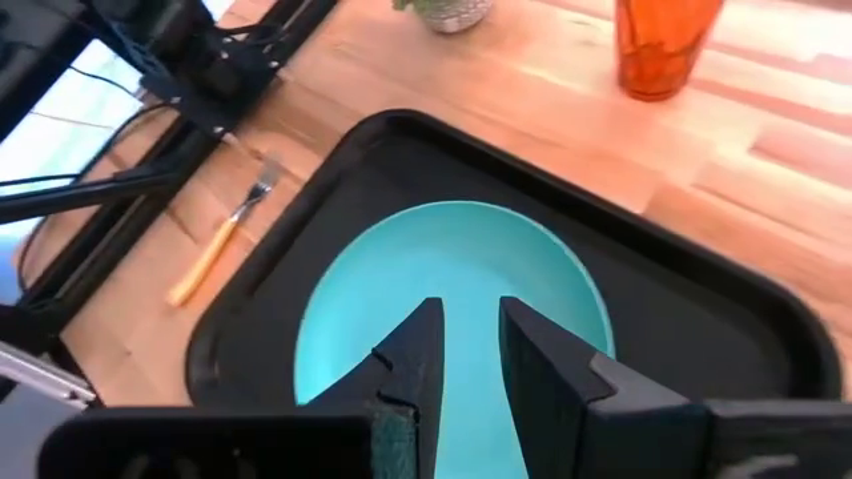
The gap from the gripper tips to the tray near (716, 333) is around 28.9 cm.
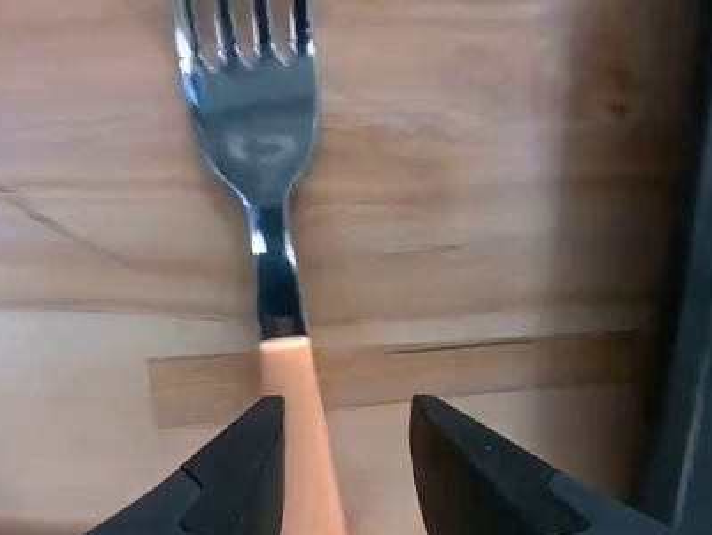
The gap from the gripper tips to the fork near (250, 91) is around 6.5 cm.
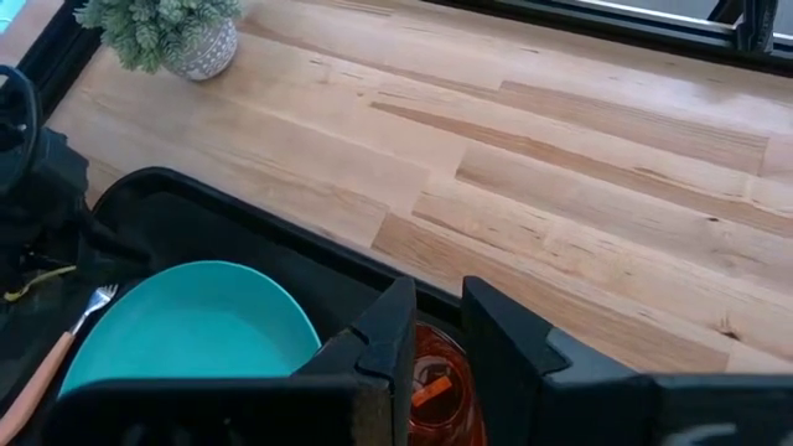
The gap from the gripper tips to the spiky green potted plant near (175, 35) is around 41.3 cm.
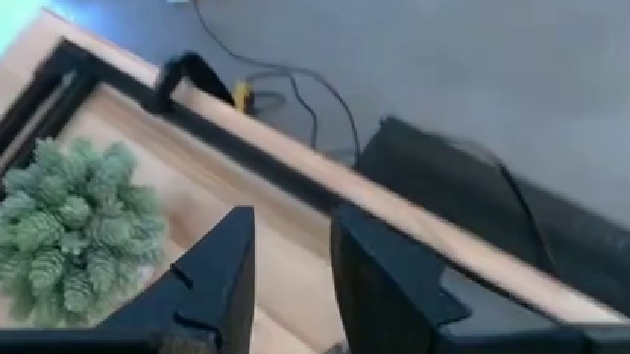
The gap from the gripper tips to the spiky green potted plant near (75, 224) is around 29.2 cm.
